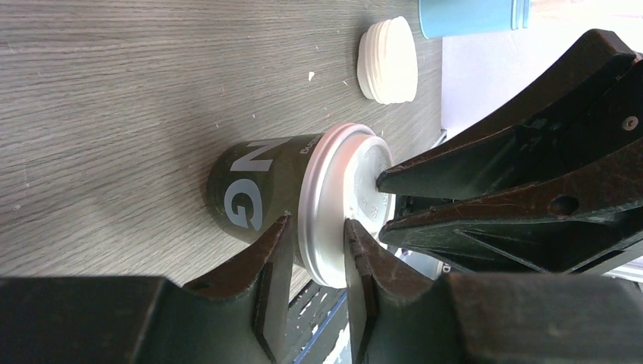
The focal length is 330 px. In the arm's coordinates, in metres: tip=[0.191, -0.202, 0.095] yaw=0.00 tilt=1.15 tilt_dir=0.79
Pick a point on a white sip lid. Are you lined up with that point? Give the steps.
White sip lid: pixel (340, 196)
Going straight down, the gripper lands at: (315, 223)
Offset right in the image ≈ 0.005 m
Offset up in the image ≈ 0.012 m
Image right, in the arm's axes = (cos(yaw), sin(yaw)) = (cos(0.00), sin(0.00)) = (1.000, 0.000)
Image up, in the arm's axes = (-sin(yaw), cos(yaw)) = (0.000, 1.000)
Move = offset right × image right + offset up × image up = 0.005 × (1.000, 0.000) + 0.012 × (0.000, 1.000) = (0.005, 0.012) m
Target = tip + move = (0.191, -0.202) + (0.005, 0.012) = (0.196, -0.190) m
Length of the move = √(0.005² + 0.012²) = 0.013 m
Lined up (within 0.02 m)? 0.013 < 0.02, so yes
